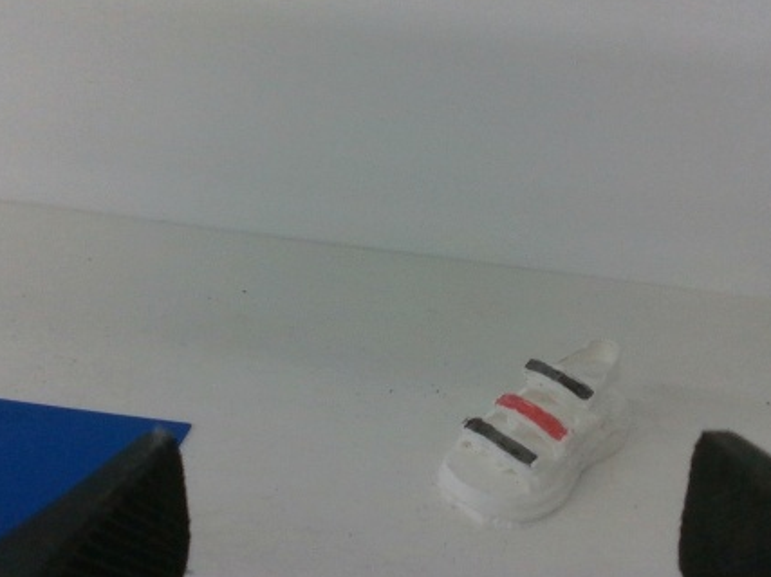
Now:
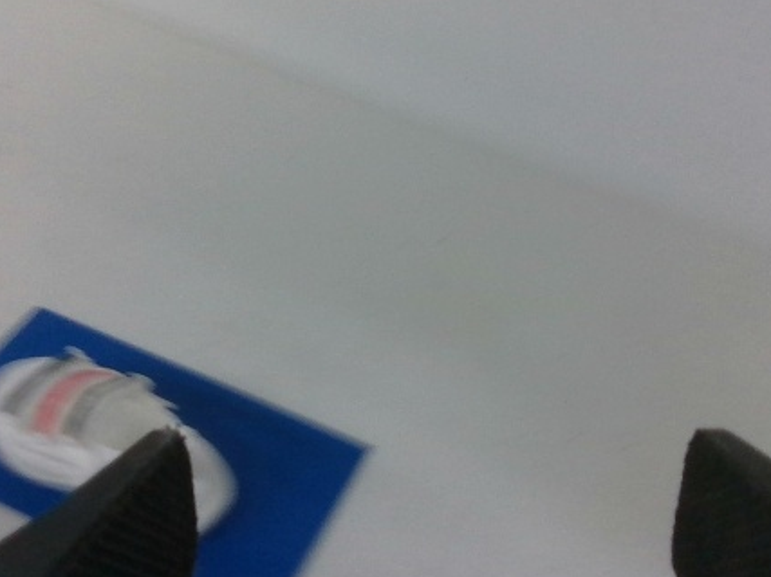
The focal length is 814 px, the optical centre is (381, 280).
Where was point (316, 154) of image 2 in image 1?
[119, 244]
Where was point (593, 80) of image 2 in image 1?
[349, 140]
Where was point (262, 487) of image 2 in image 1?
[83, 461]
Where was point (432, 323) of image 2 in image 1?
[242, 335]
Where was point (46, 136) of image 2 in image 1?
out of view
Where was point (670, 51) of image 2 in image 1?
[401, 102]
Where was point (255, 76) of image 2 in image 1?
[55, 203]
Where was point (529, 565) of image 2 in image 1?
[357, 474]
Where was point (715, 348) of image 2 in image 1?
[497, 320]
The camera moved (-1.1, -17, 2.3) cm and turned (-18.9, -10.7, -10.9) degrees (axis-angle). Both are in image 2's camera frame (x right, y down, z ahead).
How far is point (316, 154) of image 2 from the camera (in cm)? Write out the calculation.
Same point in image 1: (119, 244)
Lens distortion: small
Corrected for the turn = (119, 244) rotated by (18.9, 10.7, 10.9) degrees = (303, -69)
Parallax in y = -69 - 154 = -223 px
Pixels from centre = -69 - 280 = -349 px
Depth = (focal length · move down - pixels from centre · move ahead) / parallax = (814 · (-17) - (-349) · 2.3) / (-223) = (-13838 - (-802.7)) / (-223) = -13035.3 / (-223) = 58.5 cm
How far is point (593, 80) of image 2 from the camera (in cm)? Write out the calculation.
Same point in image 1: (349, 140)
Lens distortion: small
Corrected for the turn = (349, 140) rotated by (18.9, 10.7, 10.9) degrees = (567, -157)
Parallax in y = -157 - 80 = -237 px
Pixels from centre = -157 - 280 = -437 px
Depth = (focal length · move down - pixels from centre · move ahead) / parallax = (814 · (-17) - (-437) · 2.3) / (-237) = (-13838 - (-1005.1)) / (-237) = -12832.9 / (-237) = 54.1 cm
